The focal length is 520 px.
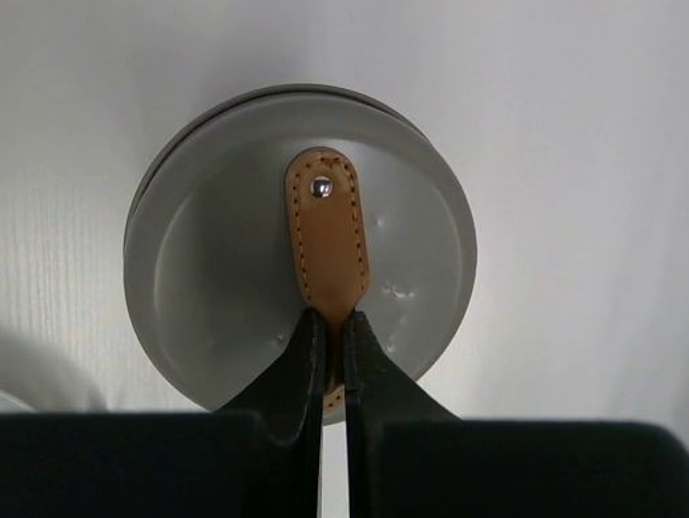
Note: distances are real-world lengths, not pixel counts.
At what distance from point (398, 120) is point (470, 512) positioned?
5.07 inches

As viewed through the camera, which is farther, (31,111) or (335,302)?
(31,111)

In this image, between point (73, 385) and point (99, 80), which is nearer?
point (99, 80)

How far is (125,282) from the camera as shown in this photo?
145 mm

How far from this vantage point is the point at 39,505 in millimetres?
32

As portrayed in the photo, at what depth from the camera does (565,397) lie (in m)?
0.409

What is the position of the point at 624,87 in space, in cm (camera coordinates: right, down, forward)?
(19.7, -12.1, 35.9)

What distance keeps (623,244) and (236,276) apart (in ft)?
1.128

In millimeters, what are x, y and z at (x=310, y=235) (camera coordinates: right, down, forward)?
(-9, -6, 139)

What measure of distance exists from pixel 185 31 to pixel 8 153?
11.0 centimetres

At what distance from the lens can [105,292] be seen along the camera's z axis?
29.1cm

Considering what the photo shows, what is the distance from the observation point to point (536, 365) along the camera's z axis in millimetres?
393

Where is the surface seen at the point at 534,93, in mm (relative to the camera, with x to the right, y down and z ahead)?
(125, -109, 340)

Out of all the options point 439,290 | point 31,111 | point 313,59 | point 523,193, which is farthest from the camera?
point 523,193

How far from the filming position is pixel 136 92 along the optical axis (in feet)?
0.890

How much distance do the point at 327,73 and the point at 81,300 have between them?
18.9cm

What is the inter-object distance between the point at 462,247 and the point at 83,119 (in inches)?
8.41

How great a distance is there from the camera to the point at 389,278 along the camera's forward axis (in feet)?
0.506

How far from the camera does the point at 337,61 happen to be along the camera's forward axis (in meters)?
0.298

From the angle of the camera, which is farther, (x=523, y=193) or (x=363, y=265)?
(x=523, y=193)

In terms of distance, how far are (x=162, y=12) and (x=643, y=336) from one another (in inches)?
16.39

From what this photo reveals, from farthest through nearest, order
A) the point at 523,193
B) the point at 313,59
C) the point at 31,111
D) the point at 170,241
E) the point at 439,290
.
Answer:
the point at 523,193
the point at 313,59
the point at 31,111
the point at 439,290
the point at 170,241

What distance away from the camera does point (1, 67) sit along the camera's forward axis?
0.825 ft
